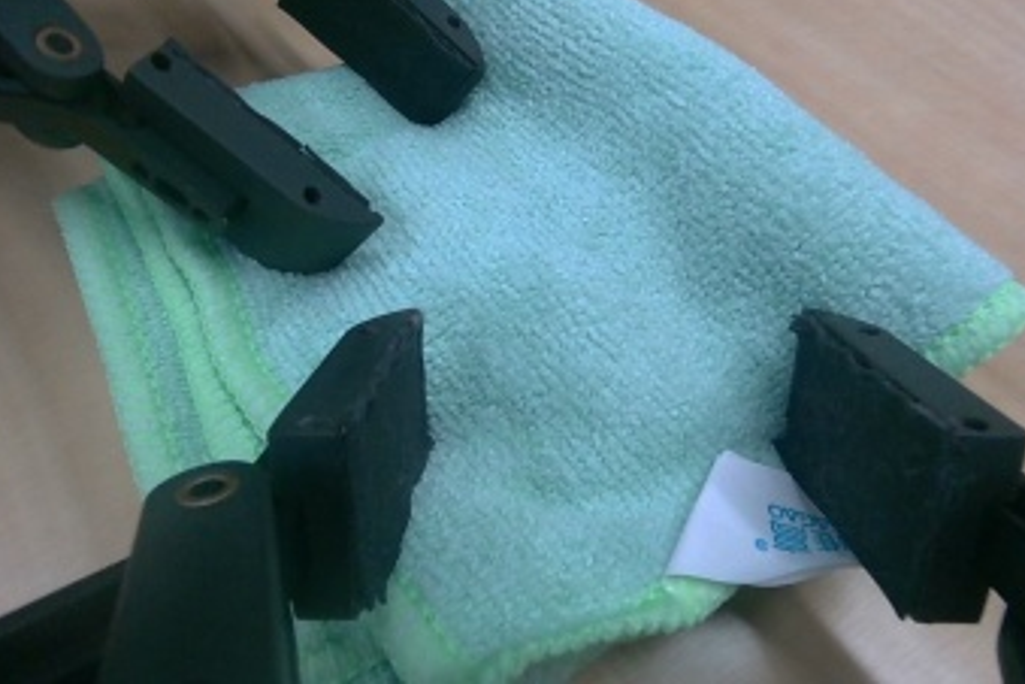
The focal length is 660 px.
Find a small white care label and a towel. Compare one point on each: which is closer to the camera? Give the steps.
Small white care label: at (760, 540), depth ≈ 8.1 cm
Towel: at (630, 207), depth ≈ 10.9 cm
Depths: 8.1 < 10.9
Closer to the camera: small white care label
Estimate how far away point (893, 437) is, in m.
0.071
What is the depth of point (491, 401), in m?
0.094
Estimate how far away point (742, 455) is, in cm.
9.1
